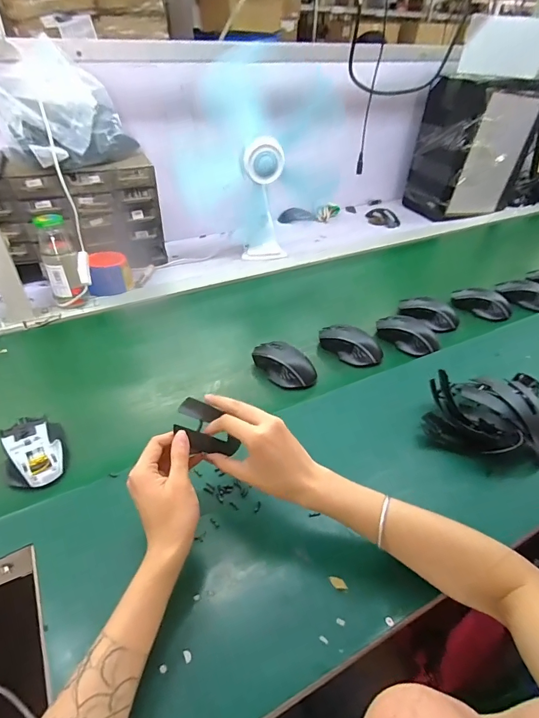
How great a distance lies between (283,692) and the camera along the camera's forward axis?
0.328m

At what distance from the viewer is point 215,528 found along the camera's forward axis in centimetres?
43.9

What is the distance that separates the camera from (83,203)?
2.624 ft

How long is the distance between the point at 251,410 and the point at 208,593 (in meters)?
0.191

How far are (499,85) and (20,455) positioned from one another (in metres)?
1.438

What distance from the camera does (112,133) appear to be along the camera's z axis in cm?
78.7

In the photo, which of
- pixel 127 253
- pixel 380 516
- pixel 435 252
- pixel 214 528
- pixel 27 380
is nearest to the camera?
pixel 380 516

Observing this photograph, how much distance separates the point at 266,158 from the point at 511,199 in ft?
3.447

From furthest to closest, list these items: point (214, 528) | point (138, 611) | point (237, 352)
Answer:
1. point (237, 352)
2. point (214, 528)
3. point (138, 611)

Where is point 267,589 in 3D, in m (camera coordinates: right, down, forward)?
(-0.002, 0.236, 0.392)

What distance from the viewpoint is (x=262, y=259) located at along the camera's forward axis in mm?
987

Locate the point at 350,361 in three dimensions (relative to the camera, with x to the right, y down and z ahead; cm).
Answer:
(14.1, 0.6, 69.7)

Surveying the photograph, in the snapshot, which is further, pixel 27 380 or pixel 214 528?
pixel 27 380

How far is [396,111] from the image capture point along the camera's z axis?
131.8 cm

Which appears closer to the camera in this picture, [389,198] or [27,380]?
[27,380]

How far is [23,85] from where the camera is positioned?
2.304 ft

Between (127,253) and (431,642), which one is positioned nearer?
(431,642)

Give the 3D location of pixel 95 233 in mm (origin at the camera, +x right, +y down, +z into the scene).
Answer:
(-369, -264, 854)

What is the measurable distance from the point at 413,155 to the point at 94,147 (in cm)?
100.3

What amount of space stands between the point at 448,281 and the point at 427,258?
0.419 feet

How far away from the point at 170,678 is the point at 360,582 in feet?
0.658

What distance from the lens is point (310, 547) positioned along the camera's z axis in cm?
43.1

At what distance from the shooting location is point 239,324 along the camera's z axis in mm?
969
